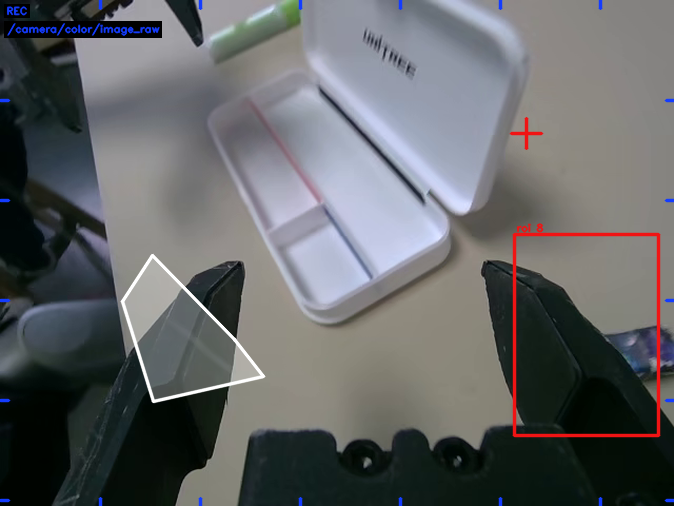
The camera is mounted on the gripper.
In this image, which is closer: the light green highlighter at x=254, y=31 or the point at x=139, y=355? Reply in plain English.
Going with the point at x=139, y=355.
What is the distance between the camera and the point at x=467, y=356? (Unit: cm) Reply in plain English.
It's 18.0 centimetres away.
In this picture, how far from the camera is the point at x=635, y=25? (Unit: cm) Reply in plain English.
I'd estimate 27.0 centimetres.
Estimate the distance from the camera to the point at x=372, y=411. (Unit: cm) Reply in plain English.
Estimated at 17.6 centimetres.
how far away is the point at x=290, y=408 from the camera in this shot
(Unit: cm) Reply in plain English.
18.5 centimetres.
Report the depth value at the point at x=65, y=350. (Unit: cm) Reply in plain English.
The depth is 38.8 centimetres.
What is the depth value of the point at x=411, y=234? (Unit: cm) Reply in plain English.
About 21.7 centimetres from the camera.
